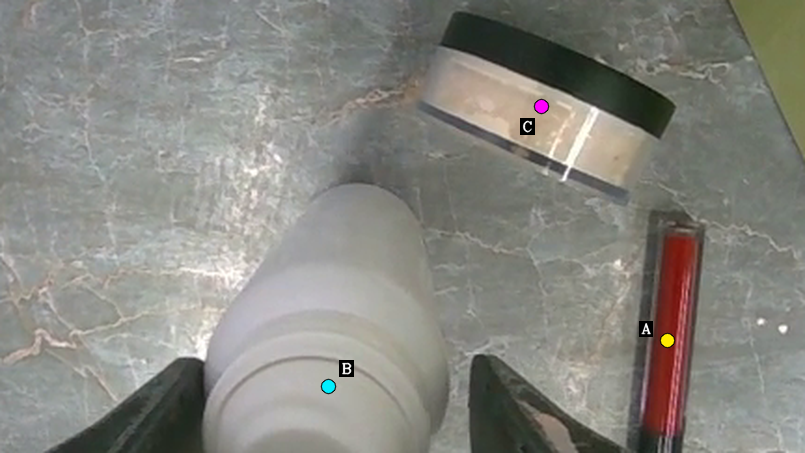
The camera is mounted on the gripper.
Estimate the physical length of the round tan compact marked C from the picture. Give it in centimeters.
5.7cm

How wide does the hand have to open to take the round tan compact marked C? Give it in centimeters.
2.6cm

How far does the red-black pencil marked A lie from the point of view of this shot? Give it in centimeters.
24.6cm

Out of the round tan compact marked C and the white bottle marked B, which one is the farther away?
The round tan compact

